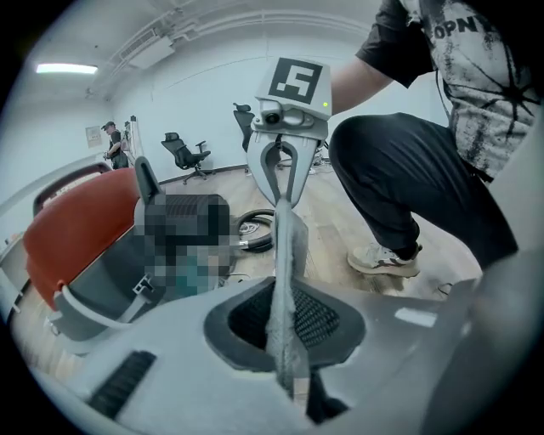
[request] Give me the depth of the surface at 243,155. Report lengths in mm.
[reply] 2461 millimetres
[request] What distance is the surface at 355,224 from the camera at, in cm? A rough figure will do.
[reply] 67 centimetres
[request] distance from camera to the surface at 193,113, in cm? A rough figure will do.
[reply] 192 centimetres
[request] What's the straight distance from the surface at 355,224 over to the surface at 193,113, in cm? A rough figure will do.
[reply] 330 centimetres
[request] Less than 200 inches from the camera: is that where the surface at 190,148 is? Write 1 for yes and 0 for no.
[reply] 1
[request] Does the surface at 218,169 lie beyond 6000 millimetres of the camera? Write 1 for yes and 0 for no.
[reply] 0
